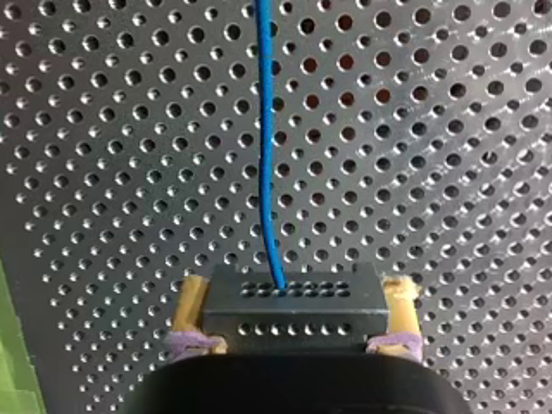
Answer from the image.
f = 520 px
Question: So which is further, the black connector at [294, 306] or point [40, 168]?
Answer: point [40, 168]

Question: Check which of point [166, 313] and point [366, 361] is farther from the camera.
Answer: point [166, 313]

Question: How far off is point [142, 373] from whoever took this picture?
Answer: 0.393 m

